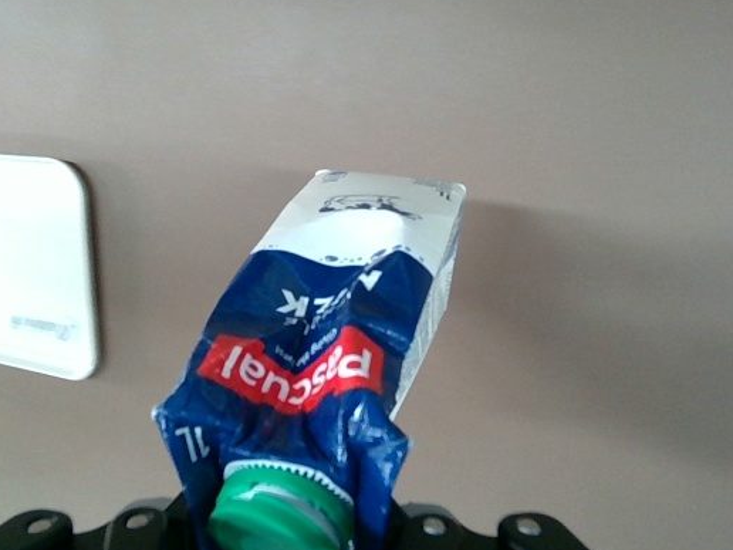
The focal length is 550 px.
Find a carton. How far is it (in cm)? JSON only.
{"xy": [327, 347], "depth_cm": 13.4}
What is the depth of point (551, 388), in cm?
40.6
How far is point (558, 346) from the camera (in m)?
0.397
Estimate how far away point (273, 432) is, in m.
0.120
